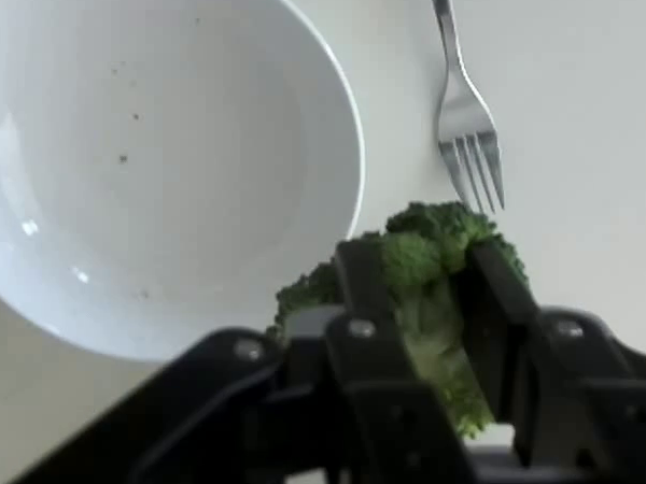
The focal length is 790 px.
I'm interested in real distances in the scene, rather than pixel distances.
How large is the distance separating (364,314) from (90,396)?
32.2 centimetres

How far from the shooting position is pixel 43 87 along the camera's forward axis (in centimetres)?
35.3

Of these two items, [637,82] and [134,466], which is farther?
[637,82]

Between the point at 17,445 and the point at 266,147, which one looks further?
the point at 17,445

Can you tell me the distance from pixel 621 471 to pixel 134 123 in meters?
0.312

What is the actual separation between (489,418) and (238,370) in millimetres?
78

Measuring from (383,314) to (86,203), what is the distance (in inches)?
10.78

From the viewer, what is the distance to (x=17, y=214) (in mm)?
364

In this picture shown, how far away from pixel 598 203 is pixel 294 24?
0.610 feet

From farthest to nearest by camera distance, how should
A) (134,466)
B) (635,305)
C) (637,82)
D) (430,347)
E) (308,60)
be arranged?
1. (635,305)
2. (637,82)
3. (308,60)
4. (430,347)
5. (134,466)

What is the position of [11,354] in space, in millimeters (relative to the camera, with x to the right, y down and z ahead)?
(-164, 59, 408)

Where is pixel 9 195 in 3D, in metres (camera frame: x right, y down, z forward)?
(-0.147, -0.022, 0.361)

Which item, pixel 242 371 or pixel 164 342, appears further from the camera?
pixel 164 342

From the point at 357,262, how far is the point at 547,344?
43mm

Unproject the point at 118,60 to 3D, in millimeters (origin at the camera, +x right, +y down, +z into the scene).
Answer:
(-94, -84, 355)

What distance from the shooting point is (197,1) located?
0.337 m

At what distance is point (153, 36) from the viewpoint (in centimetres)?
35.0

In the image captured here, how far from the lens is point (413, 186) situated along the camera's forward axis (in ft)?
1.277

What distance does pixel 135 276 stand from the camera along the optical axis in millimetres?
385

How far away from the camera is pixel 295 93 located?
1.136 feet

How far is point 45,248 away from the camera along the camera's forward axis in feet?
1.219

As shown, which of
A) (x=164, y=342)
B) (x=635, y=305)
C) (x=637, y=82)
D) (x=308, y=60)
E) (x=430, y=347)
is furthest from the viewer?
(x=635, y=305)

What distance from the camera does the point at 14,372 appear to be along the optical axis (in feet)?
1.352
